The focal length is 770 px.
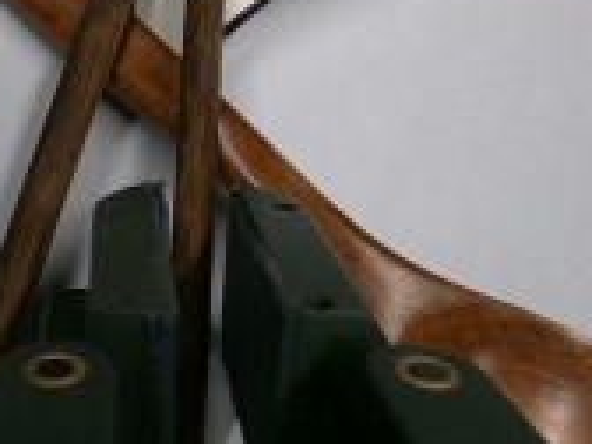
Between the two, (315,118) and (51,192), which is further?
(315,118)

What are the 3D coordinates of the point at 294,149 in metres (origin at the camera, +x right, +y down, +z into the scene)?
(-0.001, -0.012, 0.129)

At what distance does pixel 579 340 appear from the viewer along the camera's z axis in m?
0.116

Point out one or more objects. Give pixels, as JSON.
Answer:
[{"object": "reddish-brown wooden spoon", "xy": [364, 262]}]

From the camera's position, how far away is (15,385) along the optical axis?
0.202ft

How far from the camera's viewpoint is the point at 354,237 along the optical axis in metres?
0.101

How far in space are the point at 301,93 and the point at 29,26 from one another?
0.158 feet

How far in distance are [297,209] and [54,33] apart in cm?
5.8

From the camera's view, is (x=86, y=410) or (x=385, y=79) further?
(x=385, y=79)

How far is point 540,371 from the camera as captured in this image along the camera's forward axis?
103 millimetres

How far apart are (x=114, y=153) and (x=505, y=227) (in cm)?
6.4

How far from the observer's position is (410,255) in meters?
0.125

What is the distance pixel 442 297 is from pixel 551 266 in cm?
2.9

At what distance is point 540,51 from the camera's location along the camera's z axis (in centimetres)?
15.1

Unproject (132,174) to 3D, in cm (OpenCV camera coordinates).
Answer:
(-2.5, -0.7, 11.5)

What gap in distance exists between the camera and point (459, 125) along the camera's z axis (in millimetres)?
139

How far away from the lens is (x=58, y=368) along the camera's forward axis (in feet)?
0.216

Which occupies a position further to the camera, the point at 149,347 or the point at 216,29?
the point at 216,29
